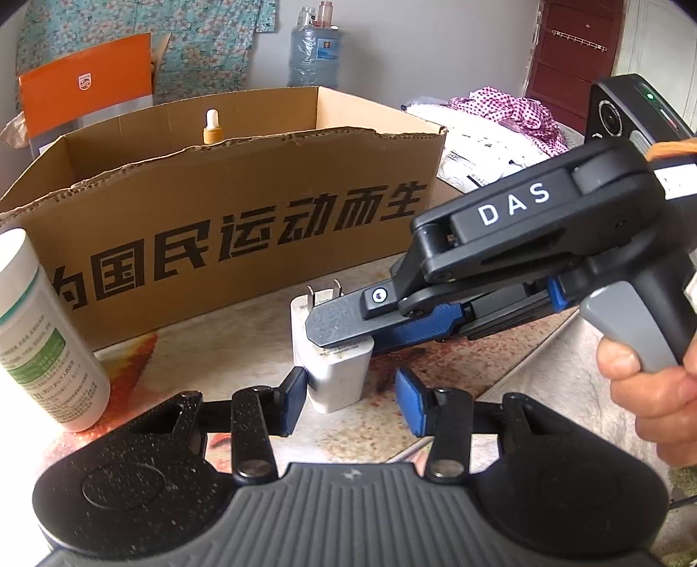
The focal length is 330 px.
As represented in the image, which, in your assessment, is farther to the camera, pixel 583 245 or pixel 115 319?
pixel 115 319

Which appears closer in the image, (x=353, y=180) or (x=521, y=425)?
(x=521, y=425)

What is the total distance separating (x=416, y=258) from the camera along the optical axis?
0.089 m

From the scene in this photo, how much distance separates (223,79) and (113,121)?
1.459 m

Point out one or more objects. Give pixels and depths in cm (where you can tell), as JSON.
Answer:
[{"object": "orange box", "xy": [87, 83]}, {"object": "green label", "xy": [41, 357]}, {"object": "water jug", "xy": [315, 57]}, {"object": "dropper bottle", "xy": [212, 128], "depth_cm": 26.9}, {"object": "pink checked cloth", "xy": [510, 118], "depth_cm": 48.9}, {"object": "white plug charger", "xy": [333, 371], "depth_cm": 13.7}]

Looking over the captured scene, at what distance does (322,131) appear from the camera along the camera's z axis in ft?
0.541

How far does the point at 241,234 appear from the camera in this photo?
0.603 ft

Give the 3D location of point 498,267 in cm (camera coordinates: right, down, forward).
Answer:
(4.2, -0.9, 8.5)

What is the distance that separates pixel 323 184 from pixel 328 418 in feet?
0.448

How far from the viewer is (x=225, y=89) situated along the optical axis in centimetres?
132.8

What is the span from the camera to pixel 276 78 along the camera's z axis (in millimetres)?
1425

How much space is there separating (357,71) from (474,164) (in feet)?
5.029

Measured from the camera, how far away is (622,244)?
0.089 m

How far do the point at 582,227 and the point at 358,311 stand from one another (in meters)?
0.083

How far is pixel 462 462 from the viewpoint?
0.062 meters

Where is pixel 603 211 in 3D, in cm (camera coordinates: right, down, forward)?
(6.9, -2.4, 6.7)

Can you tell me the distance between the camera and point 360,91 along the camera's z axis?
1702mm
